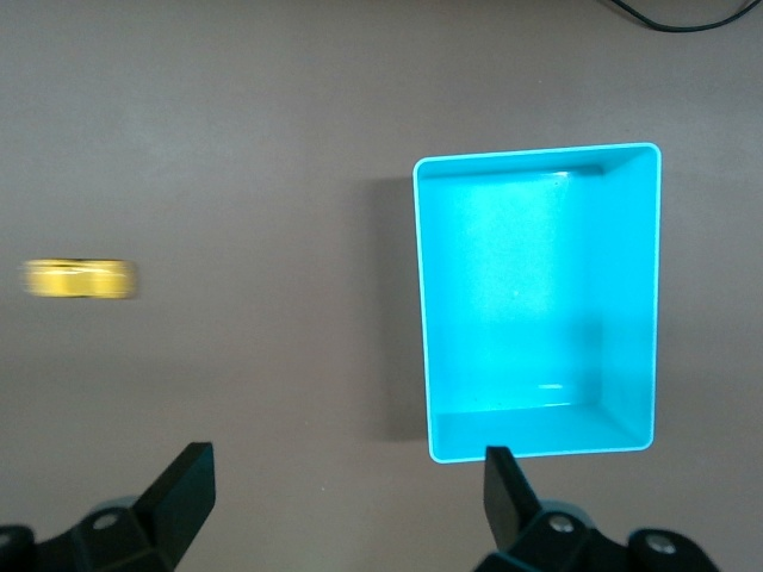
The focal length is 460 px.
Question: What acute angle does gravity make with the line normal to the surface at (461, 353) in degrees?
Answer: approx. 0 deg

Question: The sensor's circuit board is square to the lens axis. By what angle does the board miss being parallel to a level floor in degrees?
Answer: approx. 9 deg

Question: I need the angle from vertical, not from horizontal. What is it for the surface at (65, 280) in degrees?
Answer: approx. 89 deg

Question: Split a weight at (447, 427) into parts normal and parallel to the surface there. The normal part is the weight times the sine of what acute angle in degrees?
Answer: approx. 3 deg

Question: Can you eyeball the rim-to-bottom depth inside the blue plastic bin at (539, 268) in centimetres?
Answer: approx. 11 centimetres

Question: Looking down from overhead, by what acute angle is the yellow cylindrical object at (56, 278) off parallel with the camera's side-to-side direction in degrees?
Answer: approx. 2 deg

